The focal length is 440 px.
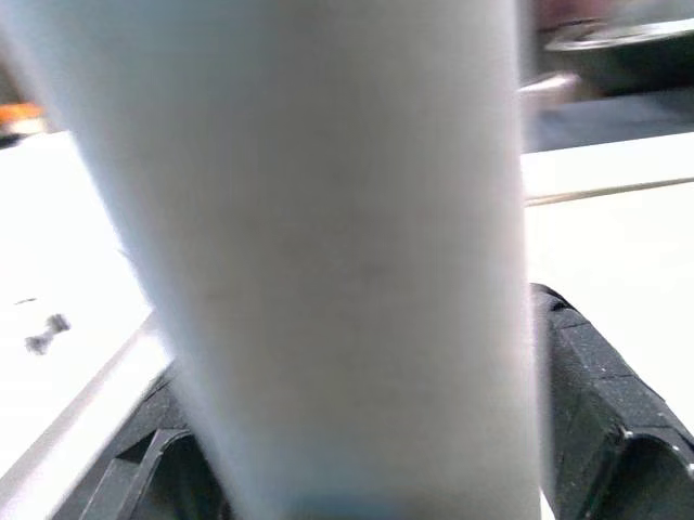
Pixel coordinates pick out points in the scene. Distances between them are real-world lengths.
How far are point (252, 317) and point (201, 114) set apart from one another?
0.023m

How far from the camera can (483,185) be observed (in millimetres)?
53

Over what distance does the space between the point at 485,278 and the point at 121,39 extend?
48 millimetres

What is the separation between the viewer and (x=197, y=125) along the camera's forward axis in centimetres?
4.9

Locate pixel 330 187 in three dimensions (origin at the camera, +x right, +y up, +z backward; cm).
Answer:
(-0.2, 0.8, -5.1)

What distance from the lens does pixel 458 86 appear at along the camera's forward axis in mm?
50

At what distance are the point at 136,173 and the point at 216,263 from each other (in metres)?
0.014

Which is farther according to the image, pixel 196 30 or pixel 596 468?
pixel 596 468

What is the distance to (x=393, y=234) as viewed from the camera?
53 millimetres

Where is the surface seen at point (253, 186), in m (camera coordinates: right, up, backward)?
(-0.011, 0.008, -0.052)

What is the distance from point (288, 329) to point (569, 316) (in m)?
0.045

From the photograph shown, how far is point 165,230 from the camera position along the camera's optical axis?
0.048 metres

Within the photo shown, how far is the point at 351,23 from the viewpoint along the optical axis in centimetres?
4.3

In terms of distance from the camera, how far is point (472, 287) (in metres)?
0.058

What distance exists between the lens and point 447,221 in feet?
0.182

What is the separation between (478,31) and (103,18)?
3.8 cm

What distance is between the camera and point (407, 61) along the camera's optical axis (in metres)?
0.047

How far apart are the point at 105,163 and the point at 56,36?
1.1 centimetres

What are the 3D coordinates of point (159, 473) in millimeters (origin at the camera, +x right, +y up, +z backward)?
(-26, -31, -61)

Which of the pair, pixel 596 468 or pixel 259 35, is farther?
pixel 596 468
